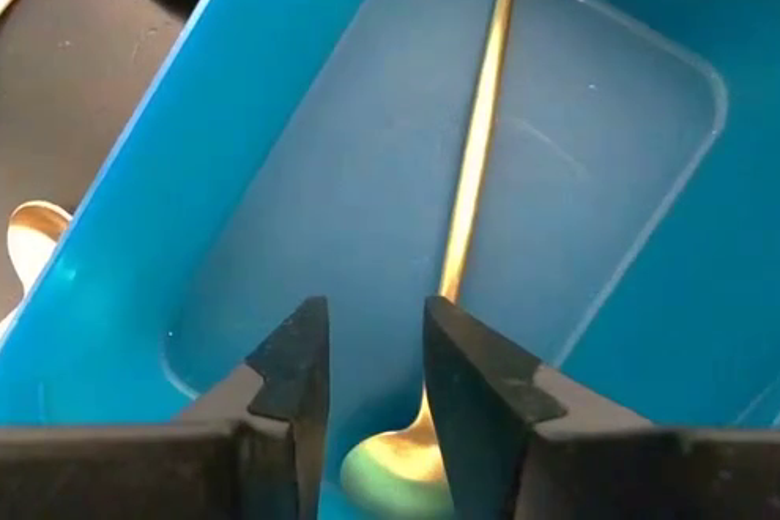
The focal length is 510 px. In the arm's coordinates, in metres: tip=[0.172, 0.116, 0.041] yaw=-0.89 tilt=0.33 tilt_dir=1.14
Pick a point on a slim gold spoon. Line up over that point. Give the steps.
Slim gold spoon: at (460, 221)
Where the gripper would land: (390, 285)
Error right in the picture ≈ 0.021 m
Error up in the picture ≈ 0.019 m
Picture right, in the arm's axes = (cos(yaw), sin(yaw)) = (cos(-0.89), sin(-0.89)) = (0.629, -0.777)
Picture up, in the arm's axes = (-sin(yaw), cos(yaw)) = (0.777, 0.629)
Move = error right * picture right + error up * picture up = 0.021 * (0.629, -0.777) + 0.019 * (0.777, 0.629) = (0.028, -0.004) m
Goal = tip + move = (0.172, 0.116) + (0.028, -0.004) = (0.200, 0.112) m
Length of the move = sqrt(0.028^2 + (-0.004)^2) = 0.028 m
Lined up before moving (within 0.02 m)? 0.028 >= 0.02, so no
